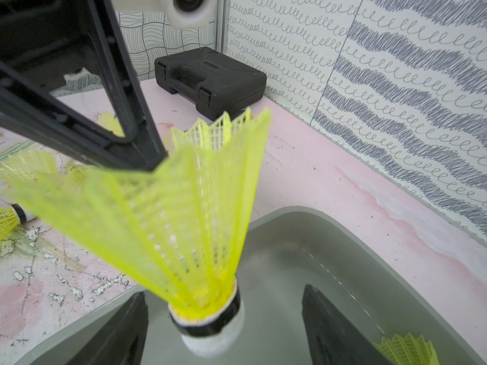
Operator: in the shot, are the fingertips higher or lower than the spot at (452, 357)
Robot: In the shot, the fingertips appear higher than the spot at (452, 357).
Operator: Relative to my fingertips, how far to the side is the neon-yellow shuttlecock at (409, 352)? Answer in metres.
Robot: Roughly 0.180 metres to the right.
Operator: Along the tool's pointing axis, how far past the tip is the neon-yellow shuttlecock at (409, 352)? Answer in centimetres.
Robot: The neon-yellow shuttlecock at (409, 352) is 5.1 centimetres ahead.
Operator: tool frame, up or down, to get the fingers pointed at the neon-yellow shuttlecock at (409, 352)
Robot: You'd move down.
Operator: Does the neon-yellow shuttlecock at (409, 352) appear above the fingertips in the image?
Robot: No.
